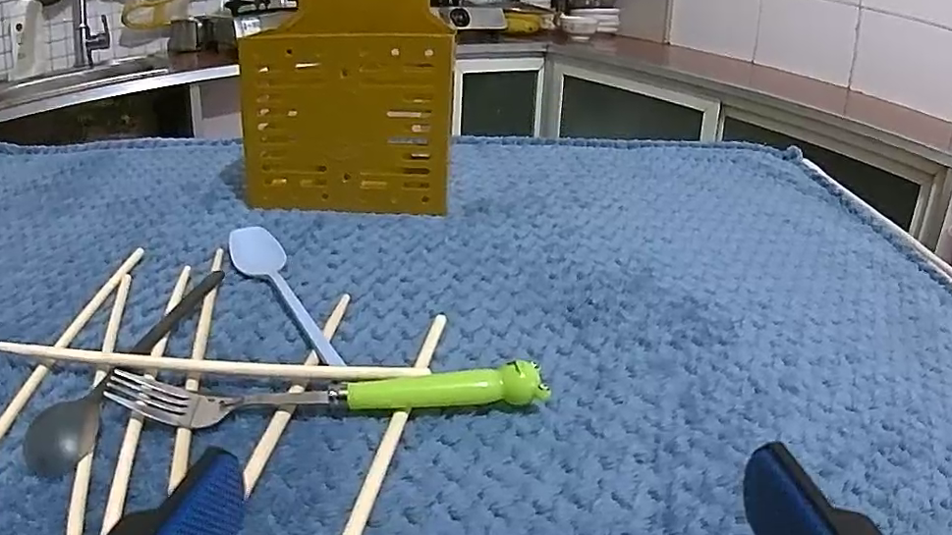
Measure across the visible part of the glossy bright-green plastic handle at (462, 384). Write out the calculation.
True size ~ 7.9 cm
Opposite edges: (347, 389), (541, 382)
Size in the image = sqrt((541 - 347)**2 + (389 - 382)**2) = 194 px
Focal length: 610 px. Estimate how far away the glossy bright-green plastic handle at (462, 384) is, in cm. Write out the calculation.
Distance = focal length * true size / size in the image = 610 * 7.9 / 194 = 24.8 cm
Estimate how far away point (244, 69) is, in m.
0.384
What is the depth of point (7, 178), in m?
0.486
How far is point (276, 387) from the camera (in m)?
0.253
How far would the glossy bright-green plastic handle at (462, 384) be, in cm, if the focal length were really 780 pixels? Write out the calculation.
Distance = focal length * true size / size in the image = 780 * 7.9 / 194 = 31.8 cm
